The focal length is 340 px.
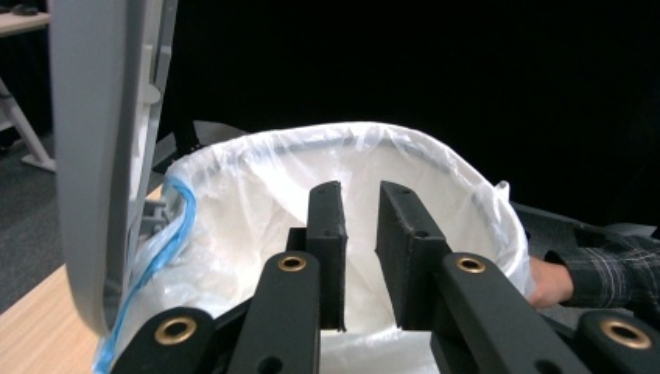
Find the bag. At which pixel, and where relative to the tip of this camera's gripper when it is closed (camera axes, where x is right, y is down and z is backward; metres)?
(257,194), offset (-0.068, 0.000, -0.161)

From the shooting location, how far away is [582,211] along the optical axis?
3.707 feet

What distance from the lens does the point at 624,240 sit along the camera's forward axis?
39.6 centimetres

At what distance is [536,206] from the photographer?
1176 mm

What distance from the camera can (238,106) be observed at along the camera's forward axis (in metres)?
1.238

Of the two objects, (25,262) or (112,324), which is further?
(25,262)

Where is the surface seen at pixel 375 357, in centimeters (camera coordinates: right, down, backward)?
(2.0, 7.1, -14.0)

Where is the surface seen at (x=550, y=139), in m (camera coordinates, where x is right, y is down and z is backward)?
(0.670, -0.141, -1.010)

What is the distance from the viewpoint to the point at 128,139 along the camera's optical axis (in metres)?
0.064

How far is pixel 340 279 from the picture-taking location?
0.264ft

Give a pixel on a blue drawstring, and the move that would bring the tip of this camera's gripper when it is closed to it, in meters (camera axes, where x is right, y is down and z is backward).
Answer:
(184, 231), offset (-0.086, 0.017, -0.063)

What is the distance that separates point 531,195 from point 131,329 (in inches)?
49.67

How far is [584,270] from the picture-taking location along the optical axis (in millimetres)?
375

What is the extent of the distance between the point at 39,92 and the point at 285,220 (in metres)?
2.354

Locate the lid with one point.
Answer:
(94,156)

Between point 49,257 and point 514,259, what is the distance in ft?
5.342

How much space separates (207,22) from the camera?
107.2 cm

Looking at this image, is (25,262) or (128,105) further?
(25,262)

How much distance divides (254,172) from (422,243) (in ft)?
0.672

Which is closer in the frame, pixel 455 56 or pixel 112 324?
pixel 112 324
